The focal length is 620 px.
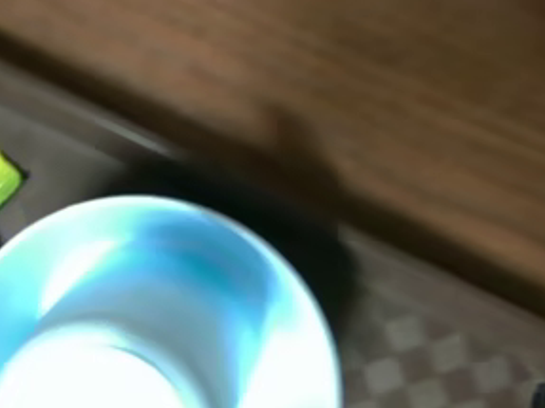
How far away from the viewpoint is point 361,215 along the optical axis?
9.18 inches

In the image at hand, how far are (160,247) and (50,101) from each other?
79 mm

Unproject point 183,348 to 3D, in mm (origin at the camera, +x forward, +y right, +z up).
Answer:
(150, -22, -36)

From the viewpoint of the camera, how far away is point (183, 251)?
187 millimetres

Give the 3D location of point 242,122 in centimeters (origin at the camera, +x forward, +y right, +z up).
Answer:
(23.0, -1.2, 3.0)

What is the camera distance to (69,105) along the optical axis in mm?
223

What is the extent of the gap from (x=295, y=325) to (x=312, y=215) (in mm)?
52

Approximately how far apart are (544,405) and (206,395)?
78 millimetres

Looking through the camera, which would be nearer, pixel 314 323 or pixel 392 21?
pixel 314 323

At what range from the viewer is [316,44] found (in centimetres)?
23.1

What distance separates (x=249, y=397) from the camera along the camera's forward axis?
0.20 meters

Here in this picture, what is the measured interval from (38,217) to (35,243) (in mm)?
48

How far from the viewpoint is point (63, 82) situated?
0.23m

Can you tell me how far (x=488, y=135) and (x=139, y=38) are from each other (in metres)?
0.13

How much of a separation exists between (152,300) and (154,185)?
0.07 metres

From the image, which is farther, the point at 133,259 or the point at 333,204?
the point at 333,204

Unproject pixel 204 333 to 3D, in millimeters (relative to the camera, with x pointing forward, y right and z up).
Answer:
(163, -19, -35)

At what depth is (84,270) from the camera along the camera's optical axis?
0.615 feet

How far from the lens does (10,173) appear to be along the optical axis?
0.724ft

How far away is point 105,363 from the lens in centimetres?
14.0

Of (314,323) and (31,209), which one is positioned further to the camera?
(31,209)
